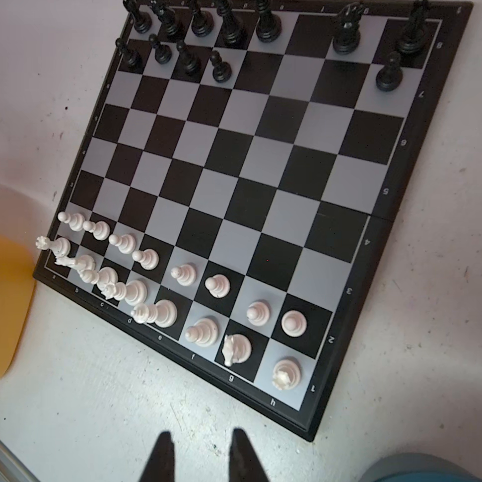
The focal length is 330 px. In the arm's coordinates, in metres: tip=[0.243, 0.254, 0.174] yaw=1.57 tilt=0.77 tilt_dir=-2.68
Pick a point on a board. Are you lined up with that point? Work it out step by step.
Board: at (254, 168)
Spot straight below the gripper: (272, 386)
Error right in the picture ≈ -0.011 m
Error up in the picture ≈ 0.145 m
Picture right, in the arm's axes = (cos(yaw), sin(yaw)) = (cos(1.57), sin(1.57)) = (0.001, 1.000)
Picture up, in the arm's axes = (-sin(yaw), cos(yaw)) = (-1.000, 0.001)
Move = error right × picture right + error up × picture up = -0.011 × (0.001, 1.000) + 0.145 × (-1.000, 0.001) = (-0.145, -0.011) m
New position = tip + move = (0.243, 0.254) + (-0.145, -0.011) = (0.098, 0.243) m
Length of the move = √((-0.145)² + (-0.011)²) = 0.145 m
Lined up (within 0.02 m)? 0.145 ≥ 0.02, so no
